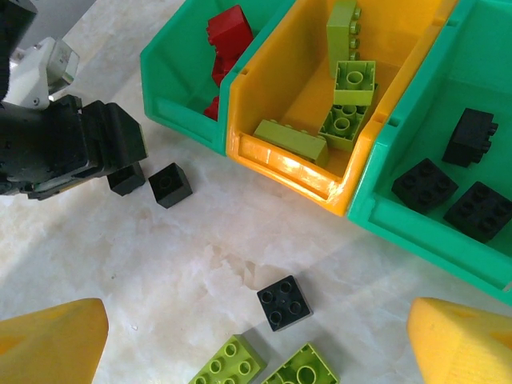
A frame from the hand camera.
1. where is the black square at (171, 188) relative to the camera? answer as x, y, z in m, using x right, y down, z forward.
(-0.082, -0.007, 0.304)
